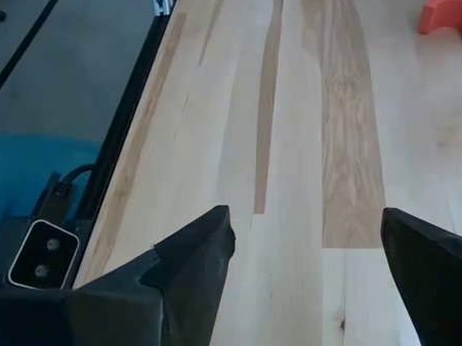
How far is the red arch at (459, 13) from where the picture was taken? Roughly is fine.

31 centimetres

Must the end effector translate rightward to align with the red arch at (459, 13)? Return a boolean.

true

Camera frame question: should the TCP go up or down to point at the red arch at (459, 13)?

up

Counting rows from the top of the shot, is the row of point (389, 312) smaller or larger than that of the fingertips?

larger

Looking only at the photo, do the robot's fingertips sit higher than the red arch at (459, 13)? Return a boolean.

false

